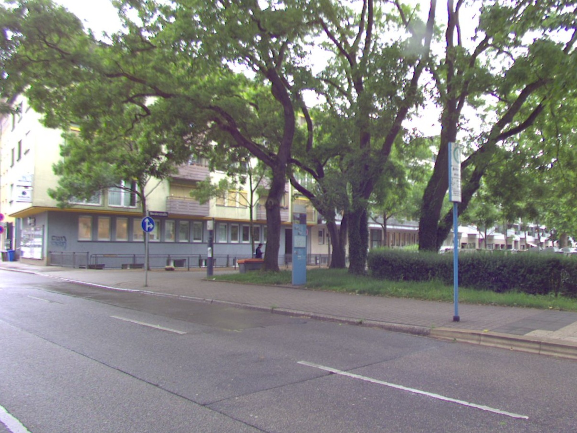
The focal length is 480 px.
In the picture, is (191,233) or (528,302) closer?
(528,302)

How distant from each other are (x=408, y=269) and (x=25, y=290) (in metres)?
13.5

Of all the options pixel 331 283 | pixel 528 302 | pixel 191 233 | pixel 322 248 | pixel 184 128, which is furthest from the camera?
pixel 322 248

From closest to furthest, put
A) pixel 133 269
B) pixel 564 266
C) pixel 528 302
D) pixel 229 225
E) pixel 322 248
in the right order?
pixel 528 302 < pixel 564 266 < pixel 133 269 < pixel 229 225 < pixel 322 248

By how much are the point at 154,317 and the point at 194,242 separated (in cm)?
3150

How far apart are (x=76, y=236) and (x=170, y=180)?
8209 millimetres

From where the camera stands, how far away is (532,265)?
12.9 meters

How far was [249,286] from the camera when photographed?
17744mm

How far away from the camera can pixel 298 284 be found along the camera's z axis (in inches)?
663

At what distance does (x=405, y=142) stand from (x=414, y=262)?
933 centimetres

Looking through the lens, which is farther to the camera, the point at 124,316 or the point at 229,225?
the point at 229,225

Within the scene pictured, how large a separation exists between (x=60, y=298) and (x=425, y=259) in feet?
37.3

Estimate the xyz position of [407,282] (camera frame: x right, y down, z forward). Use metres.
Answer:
(3.62, 1.93, 14.03)

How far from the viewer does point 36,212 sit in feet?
113

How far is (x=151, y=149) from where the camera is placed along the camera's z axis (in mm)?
26333

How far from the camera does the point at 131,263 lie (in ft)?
125

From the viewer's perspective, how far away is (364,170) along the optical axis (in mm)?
19711

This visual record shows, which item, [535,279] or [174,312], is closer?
[174,312]

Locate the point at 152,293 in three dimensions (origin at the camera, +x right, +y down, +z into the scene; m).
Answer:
(-4.51, 2.54, 16.71)

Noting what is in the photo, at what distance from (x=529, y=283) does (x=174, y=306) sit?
9935 millimetres

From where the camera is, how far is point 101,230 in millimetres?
36828

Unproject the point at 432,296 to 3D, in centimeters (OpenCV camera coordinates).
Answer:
(386, 209, 1237)

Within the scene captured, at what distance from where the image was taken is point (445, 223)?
21.1 m
